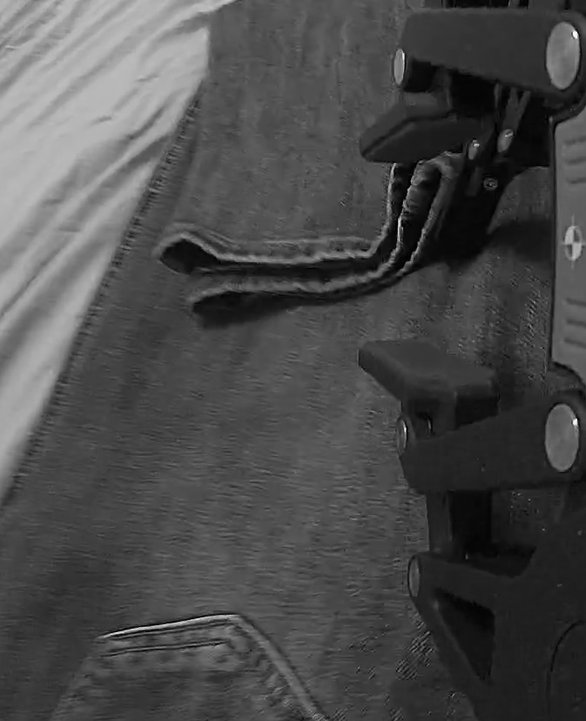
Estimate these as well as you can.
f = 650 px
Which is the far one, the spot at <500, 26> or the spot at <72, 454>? the spot at <72, 454>
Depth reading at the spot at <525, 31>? 6.5cm
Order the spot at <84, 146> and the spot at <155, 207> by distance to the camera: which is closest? the spot at <155, 207>
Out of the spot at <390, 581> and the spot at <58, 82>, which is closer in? the spot at <390, 581>
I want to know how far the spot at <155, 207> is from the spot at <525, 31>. 31.8cm
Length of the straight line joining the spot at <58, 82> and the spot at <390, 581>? 59.6cm
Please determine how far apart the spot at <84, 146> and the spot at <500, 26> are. 46.4cm
